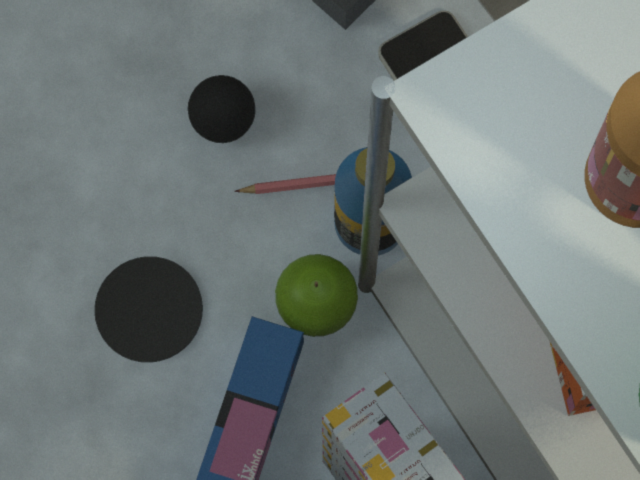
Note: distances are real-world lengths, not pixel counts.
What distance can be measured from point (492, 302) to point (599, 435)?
116 mm

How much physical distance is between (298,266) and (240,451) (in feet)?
0.505

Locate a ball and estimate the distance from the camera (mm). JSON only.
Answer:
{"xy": [221, 109], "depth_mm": 1459}

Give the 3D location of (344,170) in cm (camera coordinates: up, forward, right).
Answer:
(5.4, 138.0, 1.9)

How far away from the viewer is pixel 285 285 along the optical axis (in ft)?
4.662

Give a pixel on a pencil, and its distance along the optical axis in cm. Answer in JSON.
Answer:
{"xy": [289, 184], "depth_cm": 149.0}

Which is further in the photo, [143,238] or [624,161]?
[143,238]

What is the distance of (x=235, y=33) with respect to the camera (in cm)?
153.6

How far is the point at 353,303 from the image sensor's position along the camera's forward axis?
142.7 cm

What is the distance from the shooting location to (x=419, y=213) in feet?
4.081

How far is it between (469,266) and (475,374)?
0.228 m

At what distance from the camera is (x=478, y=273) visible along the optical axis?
1.232 metres

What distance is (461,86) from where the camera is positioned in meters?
1.030

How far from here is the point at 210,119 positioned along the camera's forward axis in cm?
146.2

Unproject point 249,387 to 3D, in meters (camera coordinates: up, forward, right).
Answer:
(-0.117, 1.411, -0.056)

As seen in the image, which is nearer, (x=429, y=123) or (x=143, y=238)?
(x=429, y=123)

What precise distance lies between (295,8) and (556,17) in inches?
20.88

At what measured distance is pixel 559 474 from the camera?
119.4 cm

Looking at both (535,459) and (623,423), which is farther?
(535,459)
